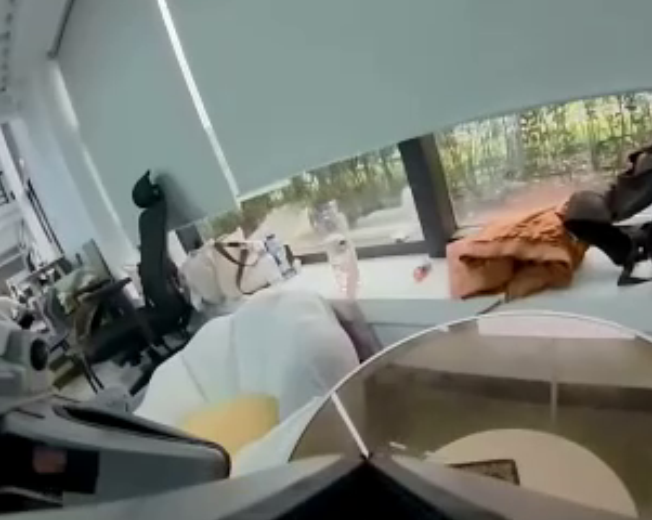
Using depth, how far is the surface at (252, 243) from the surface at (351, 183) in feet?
approximately 1.8 feet

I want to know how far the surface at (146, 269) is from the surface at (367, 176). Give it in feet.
approximately 4.5 feet

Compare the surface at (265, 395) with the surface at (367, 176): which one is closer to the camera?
the surface at (265, 395)

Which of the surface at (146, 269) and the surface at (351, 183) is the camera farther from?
the surface at (146, 269)

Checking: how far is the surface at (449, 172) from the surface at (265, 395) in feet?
approximately 3.2 feet

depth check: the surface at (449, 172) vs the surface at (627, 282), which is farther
the surface at (449, 172)

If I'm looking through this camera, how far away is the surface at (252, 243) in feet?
approximately 5.0 feet

